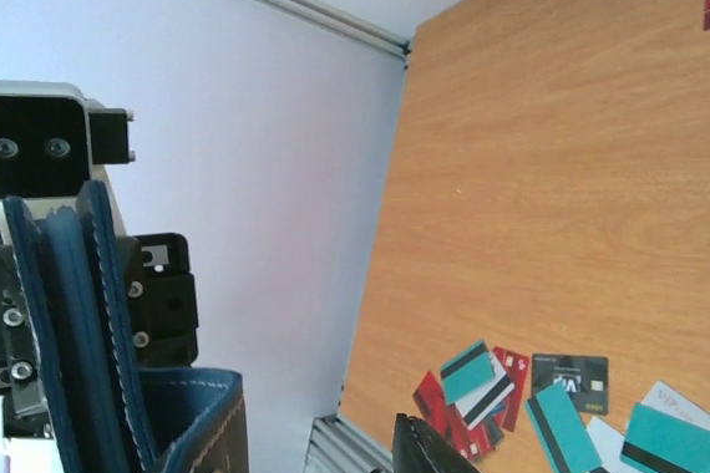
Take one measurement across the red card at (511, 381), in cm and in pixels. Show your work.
True size ≈ 8.6 cm
Opposite edges: (511, 351), (513, 429)
Size in pixels = √((513 − 511)² + (429 − 351)²) = 78 px
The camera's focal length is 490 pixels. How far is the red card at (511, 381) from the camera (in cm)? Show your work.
Distance = focal length × true size ÷ size in pixels = 490 × 8.6 ÷ 78 = 54.0 cm
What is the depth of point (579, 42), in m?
0.543
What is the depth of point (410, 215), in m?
0.784
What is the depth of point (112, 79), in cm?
74.6
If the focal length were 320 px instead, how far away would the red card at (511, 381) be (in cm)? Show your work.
Distance = focal length × true size ÷ size in pixels = 320 × 8.6 ÷ 78 = 35.3 cm
